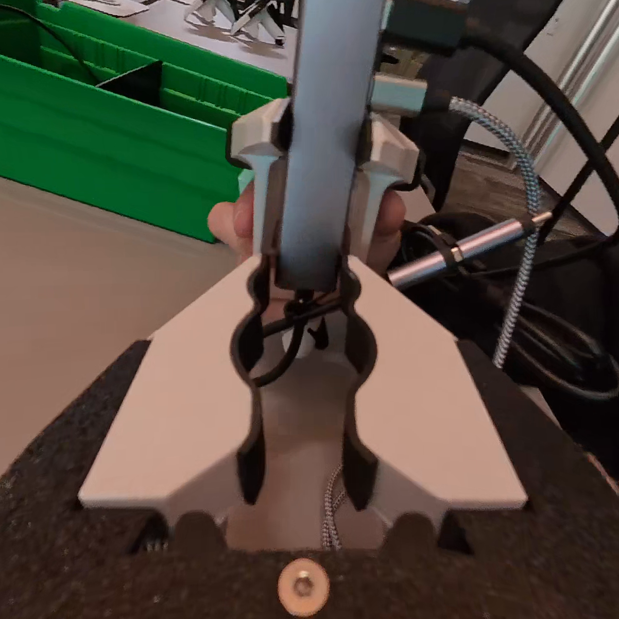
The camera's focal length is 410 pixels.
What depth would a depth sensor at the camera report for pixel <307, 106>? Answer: roughly 116 mm
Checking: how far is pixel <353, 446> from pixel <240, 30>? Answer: roughly 1395 mm
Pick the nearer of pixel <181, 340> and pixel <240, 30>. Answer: pixel <181, 340>
